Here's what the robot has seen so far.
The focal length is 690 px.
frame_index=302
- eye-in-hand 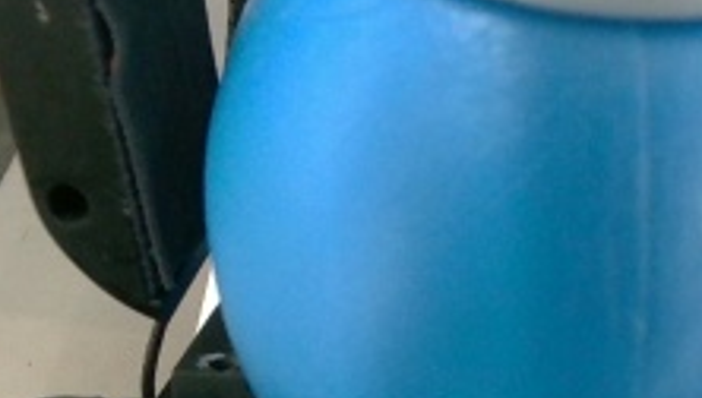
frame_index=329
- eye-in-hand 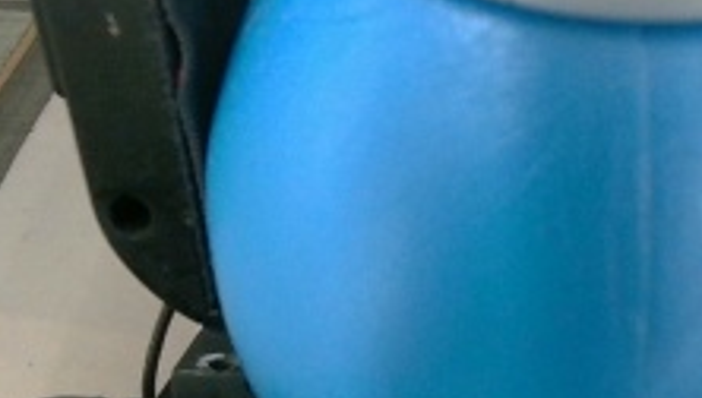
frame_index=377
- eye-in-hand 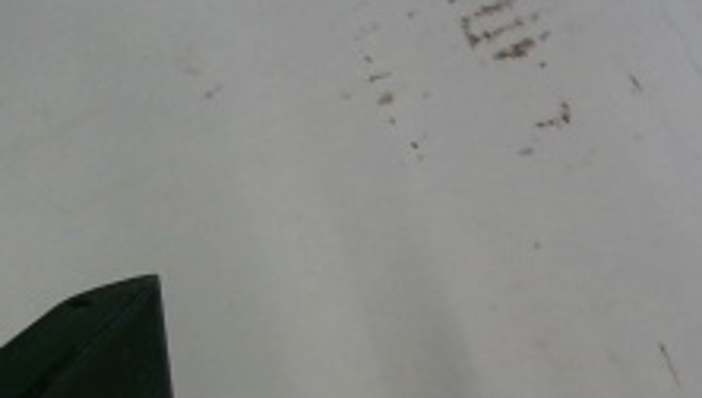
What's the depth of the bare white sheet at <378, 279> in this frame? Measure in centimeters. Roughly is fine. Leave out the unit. 24
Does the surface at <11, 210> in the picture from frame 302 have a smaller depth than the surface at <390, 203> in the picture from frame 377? nope
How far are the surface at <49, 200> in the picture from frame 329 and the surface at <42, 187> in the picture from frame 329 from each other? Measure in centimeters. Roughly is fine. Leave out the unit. 4
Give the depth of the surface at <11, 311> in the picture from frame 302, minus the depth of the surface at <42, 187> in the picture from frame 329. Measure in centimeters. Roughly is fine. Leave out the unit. -19
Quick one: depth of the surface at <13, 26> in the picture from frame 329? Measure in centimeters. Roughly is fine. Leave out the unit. 163
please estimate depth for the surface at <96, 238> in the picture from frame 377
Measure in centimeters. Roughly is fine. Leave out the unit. 26
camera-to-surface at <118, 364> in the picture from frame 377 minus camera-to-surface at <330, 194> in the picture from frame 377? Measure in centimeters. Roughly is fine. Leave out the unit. -17
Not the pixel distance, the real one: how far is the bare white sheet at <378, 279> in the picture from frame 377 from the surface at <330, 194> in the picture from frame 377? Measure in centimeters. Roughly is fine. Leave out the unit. 4
